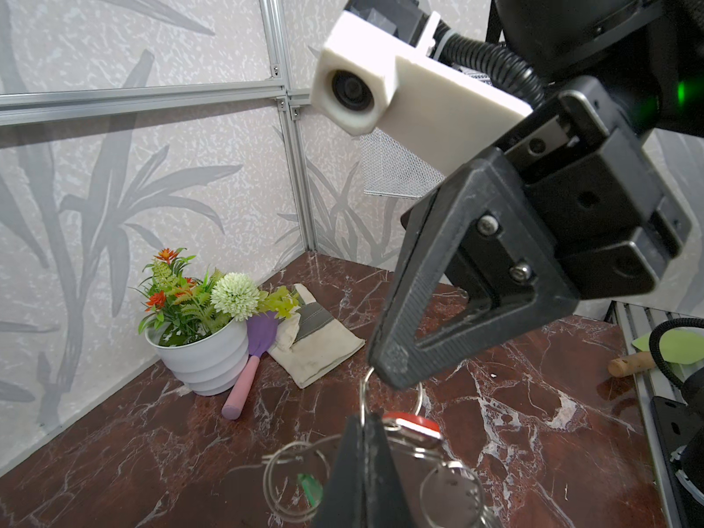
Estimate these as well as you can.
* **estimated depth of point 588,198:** 102 mm
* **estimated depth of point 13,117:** 365 mm
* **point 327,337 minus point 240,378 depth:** 74 mm
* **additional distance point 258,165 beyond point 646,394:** 324 mm
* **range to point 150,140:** 519 mm
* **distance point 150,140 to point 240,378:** 404 mm
